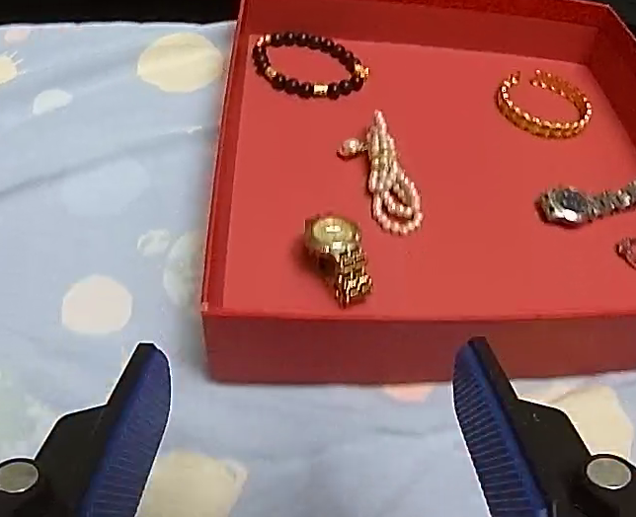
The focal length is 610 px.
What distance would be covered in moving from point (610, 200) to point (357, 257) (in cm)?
14.5

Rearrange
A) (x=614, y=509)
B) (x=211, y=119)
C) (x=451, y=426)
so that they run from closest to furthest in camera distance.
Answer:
(x=614, y=509) < (x=451, y=426) < (x=211, y=119)

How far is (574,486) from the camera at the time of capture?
0.077 metres

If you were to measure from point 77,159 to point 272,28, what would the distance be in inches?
5.81

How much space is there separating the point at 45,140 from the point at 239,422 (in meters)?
0.181

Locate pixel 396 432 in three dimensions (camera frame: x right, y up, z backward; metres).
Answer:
(0.028, -0.063, -0.213)

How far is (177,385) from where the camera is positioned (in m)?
0.218

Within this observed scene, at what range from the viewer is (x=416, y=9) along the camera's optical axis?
349mm

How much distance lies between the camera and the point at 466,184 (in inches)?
11.66

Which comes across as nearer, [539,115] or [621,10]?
[539,115]

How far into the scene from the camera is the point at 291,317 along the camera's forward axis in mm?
182

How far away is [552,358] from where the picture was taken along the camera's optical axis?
213 mm

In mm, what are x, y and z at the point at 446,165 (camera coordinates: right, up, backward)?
(66, 47, -305)

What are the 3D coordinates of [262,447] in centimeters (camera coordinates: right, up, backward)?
(-1.9, -6.6, -20.6)

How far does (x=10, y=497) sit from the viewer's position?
0.233 ft

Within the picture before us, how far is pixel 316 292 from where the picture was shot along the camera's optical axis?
0.248m

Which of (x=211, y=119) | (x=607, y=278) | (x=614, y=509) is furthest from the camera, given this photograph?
(x=211, y=119)

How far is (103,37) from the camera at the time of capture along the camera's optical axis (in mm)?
352

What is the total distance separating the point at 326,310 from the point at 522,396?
8.5 centimetres

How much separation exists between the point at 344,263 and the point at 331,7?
189 mm

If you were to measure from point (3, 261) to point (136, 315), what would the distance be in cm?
6.9

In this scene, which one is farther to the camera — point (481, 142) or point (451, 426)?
point (481, 142)
